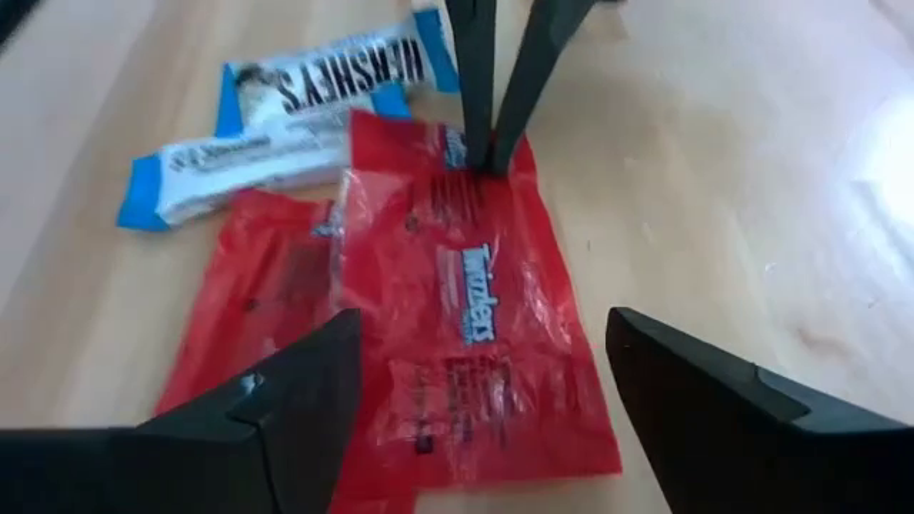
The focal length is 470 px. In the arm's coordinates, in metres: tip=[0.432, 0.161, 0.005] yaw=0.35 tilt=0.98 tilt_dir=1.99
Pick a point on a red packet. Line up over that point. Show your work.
Red packet: at (483, 414)
Where the gripper would land: (501, 341)
Gap right in the image ≈ -0.005 m
Gap up in the image ≈ -0.016 m
Image right, in the arm's axes = (cos(yaw), sin(yaw)) = (cos(0.35), sin(0.35)) = (0.939, 0.343)
Image up, in the arm's axes = (-sin(yaw), cos(yaw)) = (-0.343, 0.939)
Move = gap right × image right + gap up × image up = -0.005 × (0.939, 0.343) + (-0.016) × (-0.343, 0.939) = (0.001, -0.017) m
Goal = tip + move = (0.432, 0.161) + (0.001, -0.017) = (0.433, 0.144) m
Length of the move = √(0.001² + (-0.017)²) = 0.017 m
Lined up before the move (within 0.02 m)? 0.017 < 0.02, so yes
